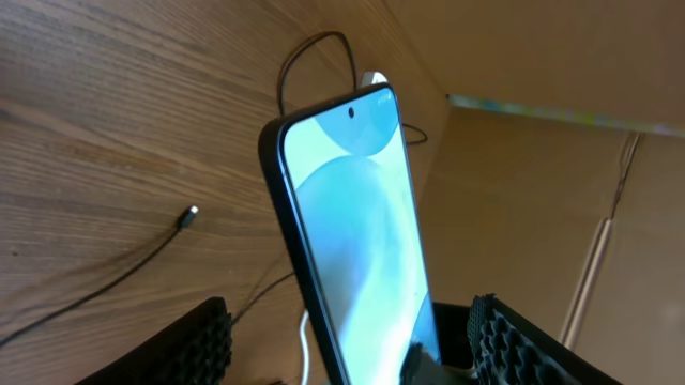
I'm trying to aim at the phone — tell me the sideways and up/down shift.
0.002 m left, 0.039 m up
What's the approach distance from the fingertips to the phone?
around 0.028 m
